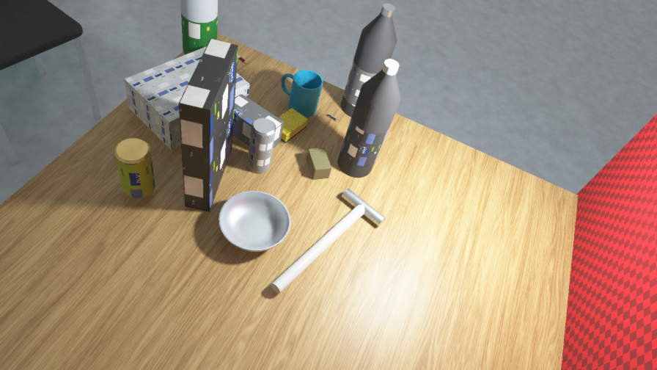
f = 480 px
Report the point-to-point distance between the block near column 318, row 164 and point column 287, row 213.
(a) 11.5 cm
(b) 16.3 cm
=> b
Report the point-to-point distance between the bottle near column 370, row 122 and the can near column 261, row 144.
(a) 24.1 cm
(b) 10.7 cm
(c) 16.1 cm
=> a
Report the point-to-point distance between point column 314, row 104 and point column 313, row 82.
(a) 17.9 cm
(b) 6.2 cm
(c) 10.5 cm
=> b
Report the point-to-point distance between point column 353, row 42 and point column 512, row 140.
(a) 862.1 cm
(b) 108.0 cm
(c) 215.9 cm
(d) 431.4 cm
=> b
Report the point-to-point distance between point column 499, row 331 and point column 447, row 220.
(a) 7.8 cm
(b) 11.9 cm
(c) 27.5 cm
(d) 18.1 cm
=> c
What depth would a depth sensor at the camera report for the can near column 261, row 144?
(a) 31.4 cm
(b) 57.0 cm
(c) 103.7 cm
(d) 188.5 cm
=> c
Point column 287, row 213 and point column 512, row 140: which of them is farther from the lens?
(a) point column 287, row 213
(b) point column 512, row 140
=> b
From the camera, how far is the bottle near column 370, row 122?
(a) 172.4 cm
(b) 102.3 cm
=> b
